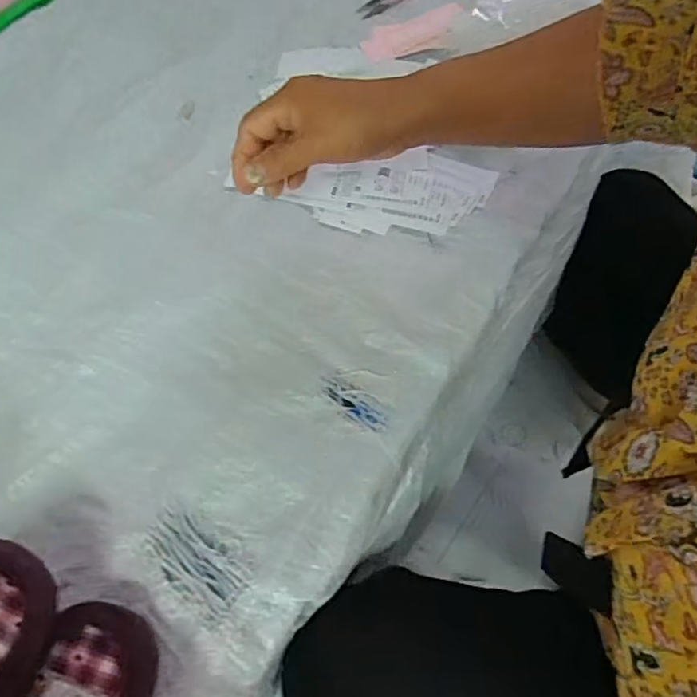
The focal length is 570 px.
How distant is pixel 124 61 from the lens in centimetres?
57.8

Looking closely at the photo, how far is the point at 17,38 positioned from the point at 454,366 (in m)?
0.621

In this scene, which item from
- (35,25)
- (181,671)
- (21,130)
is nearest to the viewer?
(181,671)

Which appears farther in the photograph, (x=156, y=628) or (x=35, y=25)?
(x=35, y=25)

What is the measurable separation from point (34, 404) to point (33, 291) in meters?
0.105

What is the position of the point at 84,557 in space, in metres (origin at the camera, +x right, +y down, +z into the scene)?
(-0.168, 0.128, 0.385)

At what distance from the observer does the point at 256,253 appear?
0.478m

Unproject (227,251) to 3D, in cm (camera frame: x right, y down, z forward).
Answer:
(-10.5, -8.7, 48.4)

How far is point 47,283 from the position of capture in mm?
481

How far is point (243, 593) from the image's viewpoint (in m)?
0.370

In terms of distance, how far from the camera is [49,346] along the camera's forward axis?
17.93 inches

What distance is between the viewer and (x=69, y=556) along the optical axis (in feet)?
1.263

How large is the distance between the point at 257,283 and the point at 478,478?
1.870 feet

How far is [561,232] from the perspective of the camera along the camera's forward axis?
0.540 metres

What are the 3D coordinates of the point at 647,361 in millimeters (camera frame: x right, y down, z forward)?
(176, 5, 345)

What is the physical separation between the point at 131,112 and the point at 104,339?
25.9cm

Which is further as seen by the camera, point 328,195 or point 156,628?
point 328,195

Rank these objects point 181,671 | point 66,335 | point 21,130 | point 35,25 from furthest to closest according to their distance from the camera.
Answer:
point 35,25 > point 21,130 > point 66,335 > point 181,671

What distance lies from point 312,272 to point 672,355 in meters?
0.263

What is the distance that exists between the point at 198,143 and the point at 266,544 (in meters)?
0.370

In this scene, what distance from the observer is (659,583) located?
0.270m

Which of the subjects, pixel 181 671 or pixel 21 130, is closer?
pixel 181 671

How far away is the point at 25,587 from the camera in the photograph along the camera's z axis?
32.8 centimetres
